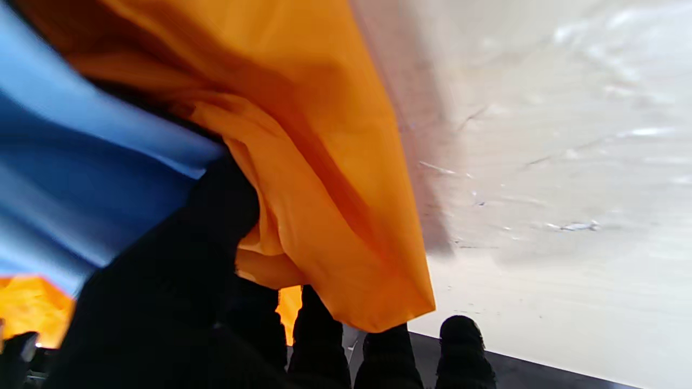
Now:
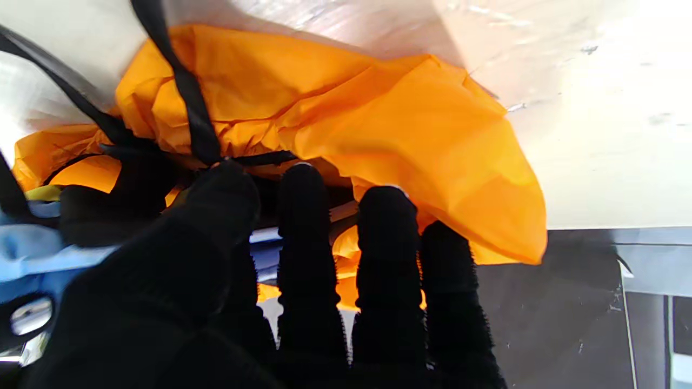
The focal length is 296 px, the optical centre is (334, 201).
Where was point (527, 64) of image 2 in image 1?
[624, 166]
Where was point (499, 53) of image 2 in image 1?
[587, 137]
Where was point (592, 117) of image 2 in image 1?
[674, 264]
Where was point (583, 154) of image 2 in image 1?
[630, 302]
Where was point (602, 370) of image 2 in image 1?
out of view
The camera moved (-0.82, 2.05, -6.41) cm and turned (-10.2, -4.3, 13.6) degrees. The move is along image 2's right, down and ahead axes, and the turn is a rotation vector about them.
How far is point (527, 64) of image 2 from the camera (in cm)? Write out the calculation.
In image 1: (624, 166)
Lens distortion: small
Corrected for the turn = (624, 166) rotated by (10.2, 4.3, -13.6) degrees = (666, 24)
Shift in x = 666 - 527 = 139 px
Pixels from centre = 666 - 334 = 332 px
Depth = (focal length * move right - pixels from centre * move ahead) / shift = (296 * (-0.82) - 332 * (-6.41)) / 139 = (-242.72 - (-2128.12)) / 139 = 1885.4 / 139 = 13.6 cm
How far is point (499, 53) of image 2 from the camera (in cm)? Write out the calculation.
In image 1: (587, 137)
Lens distortion: small
Corrected for the turn = (587, 137) rotated by (10.2, 4.3, -13.6) degrees = (618, 1)
Shift in x = 618 - 499 = 119 px
Pixels from centre = 618 - 334 = 284 px
Depth = (focal length * move right - pixels from centre * move ahead) / shift = (296 * (-0.82) - 284 * (-6.41)) / 119 = (-242.72 - (-1820.44)) / 119 = 1577.72 / 119 = 13.3 cm
